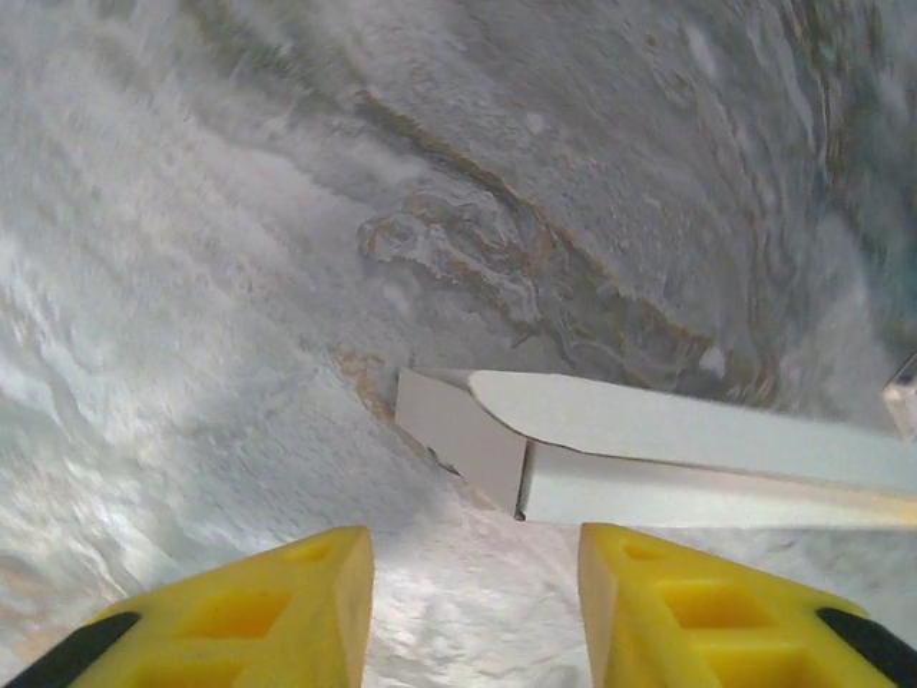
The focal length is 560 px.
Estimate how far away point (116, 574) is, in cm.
25.0
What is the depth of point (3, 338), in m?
0.227
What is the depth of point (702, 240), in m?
0.332
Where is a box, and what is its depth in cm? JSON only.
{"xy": [513, 452], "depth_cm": 16.1}
